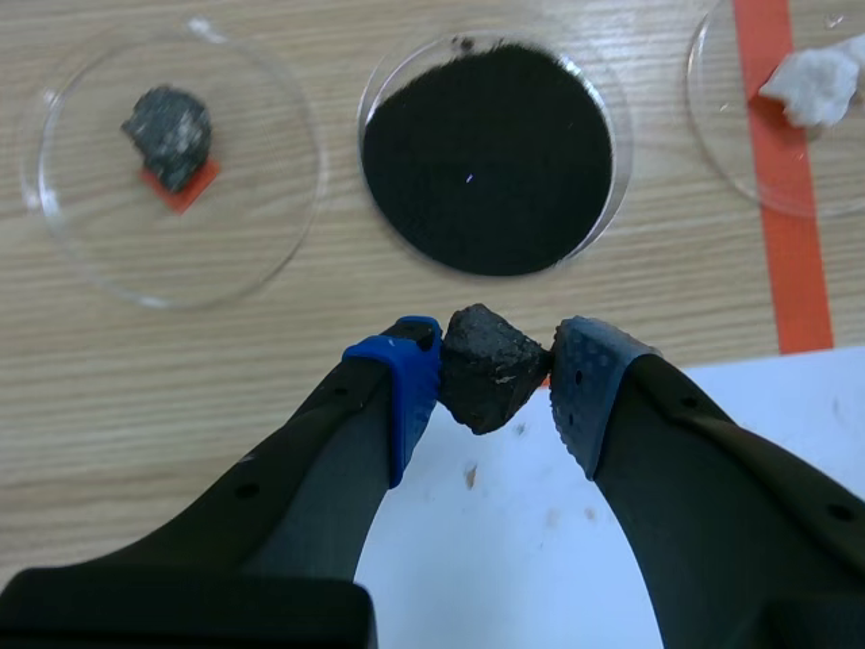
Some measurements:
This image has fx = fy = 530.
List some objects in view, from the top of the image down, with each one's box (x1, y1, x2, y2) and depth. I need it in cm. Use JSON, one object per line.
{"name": "clear petri dish", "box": [687, 0, 865, 218], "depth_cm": 19.1}
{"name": "red tape strip", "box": [733, 0, 834, 354], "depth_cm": 19.1}
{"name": "clear petri dish", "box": [357, 9, 633, 266], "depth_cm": 18.6}
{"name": "clear petri dish", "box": [19, 18, 324, 308], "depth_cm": 17.6}
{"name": "white rock", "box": [760, 43, 860, 127], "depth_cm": 18.0}
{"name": "black powder", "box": [362, 45, 612, 276], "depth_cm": 18.2}
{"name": "red tape strip", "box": [139, 157, 220, 215], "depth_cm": 17.7}

